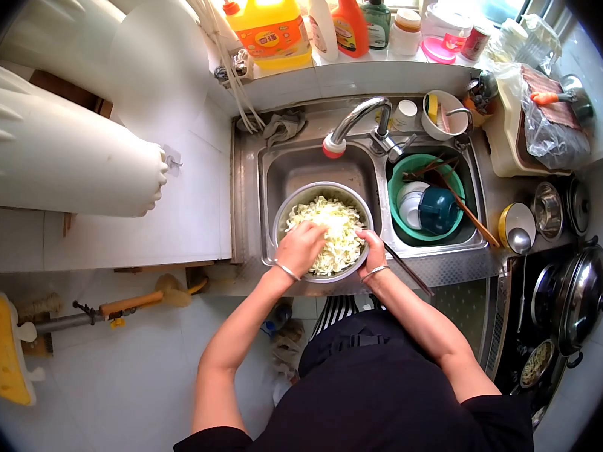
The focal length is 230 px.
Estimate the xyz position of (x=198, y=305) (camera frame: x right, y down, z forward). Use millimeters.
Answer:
(-337, 260, 672)

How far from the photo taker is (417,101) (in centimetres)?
54.8

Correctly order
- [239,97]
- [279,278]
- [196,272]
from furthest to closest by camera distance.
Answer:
1. [196,272]
2. [239,97]
3. [279,278]

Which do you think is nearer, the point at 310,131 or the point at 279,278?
the point at 279,278

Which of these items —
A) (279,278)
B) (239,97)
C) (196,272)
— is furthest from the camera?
(196,272)

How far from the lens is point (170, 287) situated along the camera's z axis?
1.483 feet

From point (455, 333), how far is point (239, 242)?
586mm

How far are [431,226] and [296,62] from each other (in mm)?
575

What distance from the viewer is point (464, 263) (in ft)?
1.765

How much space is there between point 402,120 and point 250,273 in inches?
24.78

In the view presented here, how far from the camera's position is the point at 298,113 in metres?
0.638

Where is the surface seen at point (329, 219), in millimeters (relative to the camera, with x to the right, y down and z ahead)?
(56, -14, 469)

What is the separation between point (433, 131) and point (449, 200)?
8.17 inches

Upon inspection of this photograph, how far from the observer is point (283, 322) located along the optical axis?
1175mm

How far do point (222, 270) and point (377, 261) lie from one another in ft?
1.558

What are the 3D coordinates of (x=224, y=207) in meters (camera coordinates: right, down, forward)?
(-0.209, -0.050, 0.609)

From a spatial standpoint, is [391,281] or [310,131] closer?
[391,281]

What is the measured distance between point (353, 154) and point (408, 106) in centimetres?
25.9

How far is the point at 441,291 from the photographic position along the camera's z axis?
100.3 centimetres

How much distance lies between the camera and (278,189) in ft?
2.713

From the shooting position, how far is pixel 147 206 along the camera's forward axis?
0.630ft

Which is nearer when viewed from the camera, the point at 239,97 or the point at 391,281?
the point at 391,281

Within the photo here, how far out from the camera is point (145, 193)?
182 millimetres
